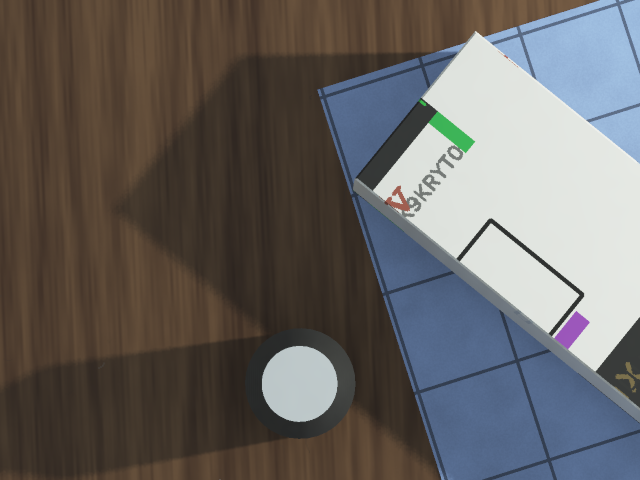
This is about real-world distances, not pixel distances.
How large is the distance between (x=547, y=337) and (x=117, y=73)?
0.731 feet

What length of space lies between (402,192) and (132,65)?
146 mm

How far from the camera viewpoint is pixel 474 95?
993 mm

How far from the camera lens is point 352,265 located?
105.4 cm

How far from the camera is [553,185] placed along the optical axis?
0.991 metres

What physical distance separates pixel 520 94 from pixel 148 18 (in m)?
0.175

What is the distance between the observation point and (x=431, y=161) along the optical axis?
991mm

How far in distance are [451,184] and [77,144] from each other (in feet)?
0.570

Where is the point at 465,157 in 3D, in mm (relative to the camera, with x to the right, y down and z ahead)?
(59, -34, 991)

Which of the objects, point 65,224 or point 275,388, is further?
point 65,224

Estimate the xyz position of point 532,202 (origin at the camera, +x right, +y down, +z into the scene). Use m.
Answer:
(0.087, -0.015, 0.990)

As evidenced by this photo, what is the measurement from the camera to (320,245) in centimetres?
105.5

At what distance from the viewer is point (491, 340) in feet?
3.451

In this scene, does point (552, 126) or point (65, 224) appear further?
point (65, 224)

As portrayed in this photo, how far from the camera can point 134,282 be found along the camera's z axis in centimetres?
105.4

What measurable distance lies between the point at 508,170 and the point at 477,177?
0.013 m

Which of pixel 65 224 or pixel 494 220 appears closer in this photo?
pixel 494 220

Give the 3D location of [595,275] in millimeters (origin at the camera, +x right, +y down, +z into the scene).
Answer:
(112, 14, 989)

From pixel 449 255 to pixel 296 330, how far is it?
70mm

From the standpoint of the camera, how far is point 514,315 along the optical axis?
1.020 metres

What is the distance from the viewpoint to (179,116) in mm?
1058
